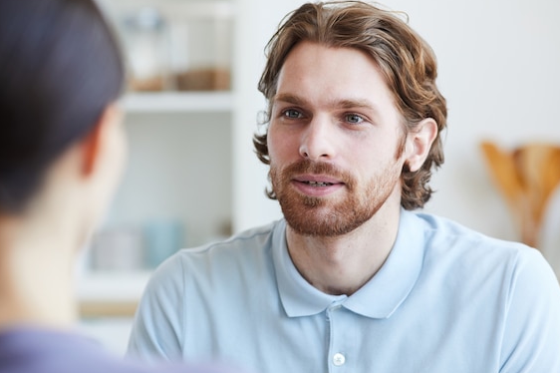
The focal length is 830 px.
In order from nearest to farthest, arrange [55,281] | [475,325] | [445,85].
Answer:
1. [55,281]
2. [475,325]
3. [445,85]

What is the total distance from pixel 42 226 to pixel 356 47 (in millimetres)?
939

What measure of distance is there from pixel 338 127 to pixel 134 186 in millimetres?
1613

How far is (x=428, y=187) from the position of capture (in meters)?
1.69

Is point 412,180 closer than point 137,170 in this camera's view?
Yes

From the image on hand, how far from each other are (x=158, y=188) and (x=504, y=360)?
5.77ft

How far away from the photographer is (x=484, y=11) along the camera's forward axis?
265 centimetres

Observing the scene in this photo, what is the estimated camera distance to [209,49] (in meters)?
2.72

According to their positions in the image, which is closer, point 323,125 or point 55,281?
point 55,281

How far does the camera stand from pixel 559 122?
2.64 meters

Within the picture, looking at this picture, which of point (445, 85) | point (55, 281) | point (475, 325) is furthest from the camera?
point (445, 85)

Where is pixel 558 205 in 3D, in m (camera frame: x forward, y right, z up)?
(2.65, 0.89, -0.06)

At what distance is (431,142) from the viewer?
162 centimetres

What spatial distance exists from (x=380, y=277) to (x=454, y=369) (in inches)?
7.6

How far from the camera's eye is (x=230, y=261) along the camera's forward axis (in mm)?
1519

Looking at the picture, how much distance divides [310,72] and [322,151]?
0.15 meters

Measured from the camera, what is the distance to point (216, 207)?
2901 millimetres

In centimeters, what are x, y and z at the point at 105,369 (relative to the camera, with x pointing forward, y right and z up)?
(57, -12, -13)

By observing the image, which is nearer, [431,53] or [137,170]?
[431,53]

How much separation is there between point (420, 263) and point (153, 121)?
1.64 m

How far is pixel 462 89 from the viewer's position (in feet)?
8.70

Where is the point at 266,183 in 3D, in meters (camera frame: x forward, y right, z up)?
(2.60, -0.04, 0.01)

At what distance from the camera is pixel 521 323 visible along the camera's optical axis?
1.36 meters
